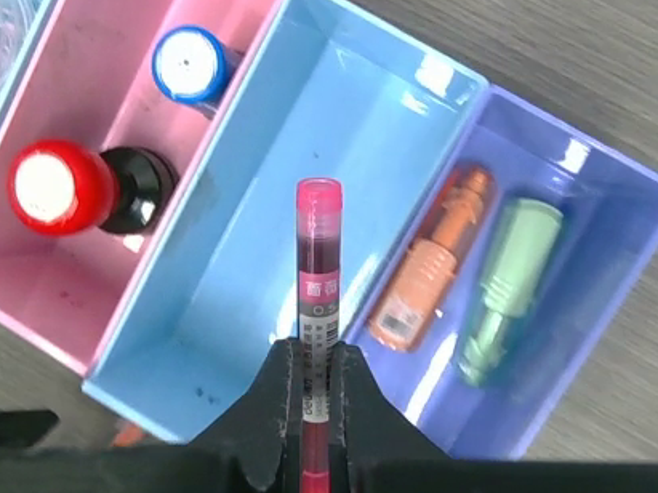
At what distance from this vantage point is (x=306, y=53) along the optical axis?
0.261 metres

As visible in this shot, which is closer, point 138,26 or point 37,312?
point 37,312

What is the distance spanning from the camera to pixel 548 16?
10.61 inches

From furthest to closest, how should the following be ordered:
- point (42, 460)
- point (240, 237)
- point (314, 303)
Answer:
1. point (240, 237)
2. point (314, 303)
3. point (42, 460)

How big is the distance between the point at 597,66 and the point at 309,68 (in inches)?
4.83

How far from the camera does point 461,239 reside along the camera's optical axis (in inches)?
10.40

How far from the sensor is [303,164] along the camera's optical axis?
0.936 ft

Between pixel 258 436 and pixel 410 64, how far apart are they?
184 millimetres

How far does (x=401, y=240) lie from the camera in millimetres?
214

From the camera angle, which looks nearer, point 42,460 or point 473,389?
point 42,460

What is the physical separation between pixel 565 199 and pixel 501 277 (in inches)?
1.75

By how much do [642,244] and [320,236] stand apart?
132 millimetres

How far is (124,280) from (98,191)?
8.4cm

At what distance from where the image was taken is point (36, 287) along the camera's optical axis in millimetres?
266

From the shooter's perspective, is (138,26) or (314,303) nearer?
(314,303)

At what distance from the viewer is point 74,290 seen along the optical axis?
28.1cm

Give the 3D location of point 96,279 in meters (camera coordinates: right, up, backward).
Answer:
(-0.113, -0.016, -0.304)

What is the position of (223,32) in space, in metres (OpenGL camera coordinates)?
(-0.047, 0.096, -0.287)

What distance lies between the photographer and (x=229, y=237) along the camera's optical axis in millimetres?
292

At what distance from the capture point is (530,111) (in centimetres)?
20.2

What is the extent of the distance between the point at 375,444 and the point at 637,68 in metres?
0.243

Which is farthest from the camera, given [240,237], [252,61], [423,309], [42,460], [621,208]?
[240,237]

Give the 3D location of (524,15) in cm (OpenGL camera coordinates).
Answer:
(8.3, 9.8, -27.1)
